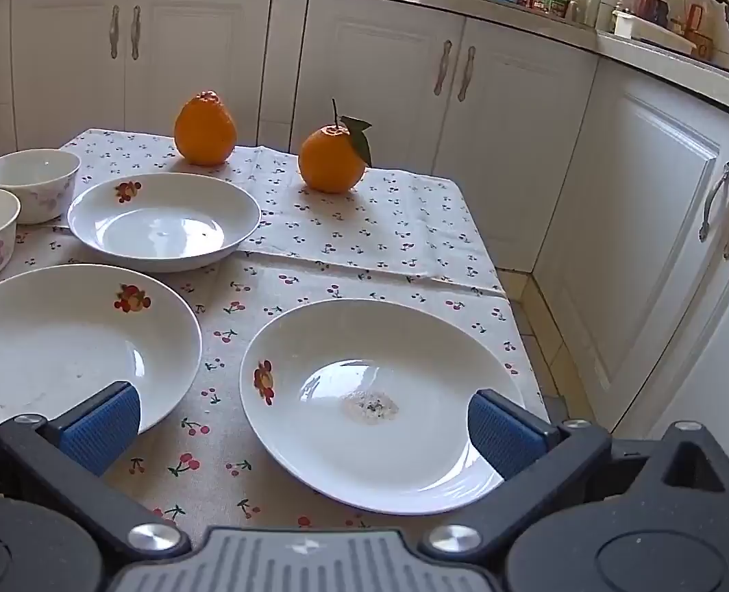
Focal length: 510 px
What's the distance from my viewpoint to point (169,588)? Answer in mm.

47 millimeters

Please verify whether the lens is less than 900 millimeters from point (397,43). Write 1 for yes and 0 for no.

0

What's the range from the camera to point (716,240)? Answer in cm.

70.8 centimeters

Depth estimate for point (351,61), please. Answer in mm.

1148 millimeters

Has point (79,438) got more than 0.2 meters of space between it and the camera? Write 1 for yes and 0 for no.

0

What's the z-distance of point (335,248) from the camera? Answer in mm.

508 millimeters

